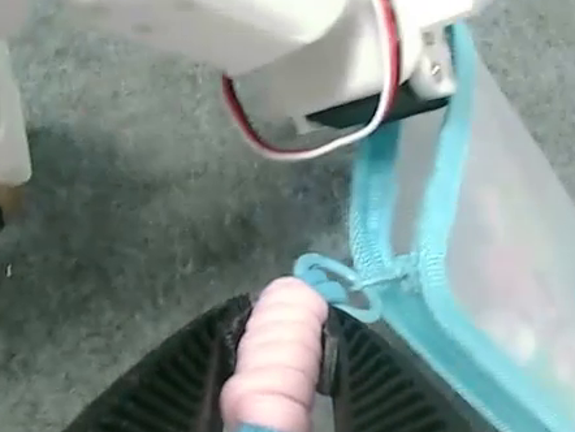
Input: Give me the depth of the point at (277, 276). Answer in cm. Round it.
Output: 29 cm
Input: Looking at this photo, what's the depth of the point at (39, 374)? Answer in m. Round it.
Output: 0.25 m
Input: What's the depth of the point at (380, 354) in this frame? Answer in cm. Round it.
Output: 11 cm
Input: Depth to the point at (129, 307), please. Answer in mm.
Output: 268 mm
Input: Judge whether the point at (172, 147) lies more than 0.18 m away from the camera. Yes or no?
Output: yes
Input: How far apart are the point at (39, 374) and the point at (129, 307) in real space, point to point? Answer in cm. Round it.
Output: 4 cm
